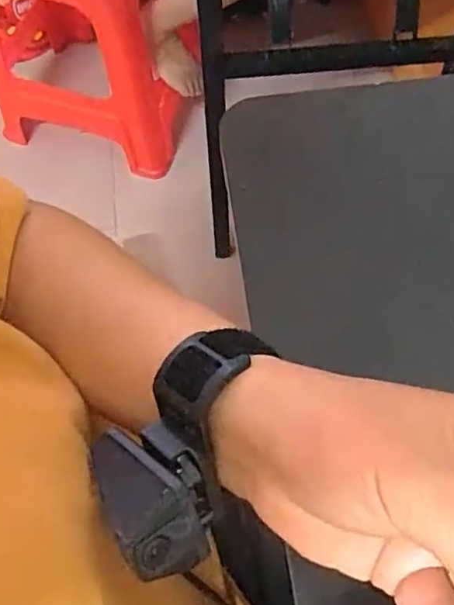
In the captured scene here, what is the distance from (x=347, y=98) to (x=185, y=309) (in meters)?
0.228

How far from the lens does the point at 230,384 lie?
235 mm

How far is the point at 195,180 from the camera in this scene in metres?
1.249

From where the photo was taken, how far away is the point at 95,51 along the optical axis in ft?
4.508

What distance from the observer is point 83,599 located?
0.235 m

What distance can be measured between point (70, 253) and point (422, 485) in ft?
0.701

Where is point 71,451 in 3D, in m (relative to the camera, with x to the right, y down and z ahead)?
(-0.066, 0.061, 0.262)

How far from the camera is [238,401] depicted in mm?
231

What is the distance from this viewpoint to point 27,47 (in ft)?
4.303

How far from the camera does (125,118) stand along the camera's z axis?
1.155 meters

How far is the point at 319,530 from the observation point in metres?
0.236

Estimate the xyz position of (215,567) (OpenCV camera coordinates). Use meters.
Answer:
(-0.007, 0.154, 0.375)

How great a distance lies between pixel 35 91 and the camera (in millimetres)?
1156

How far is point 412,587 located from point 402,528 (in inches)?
1.66

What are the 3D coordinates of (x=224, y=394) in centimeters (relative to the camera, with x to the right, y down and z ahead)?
(-0.1, 3.3, 23.4)

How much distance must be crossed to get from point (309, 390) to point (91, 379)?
0.117 m
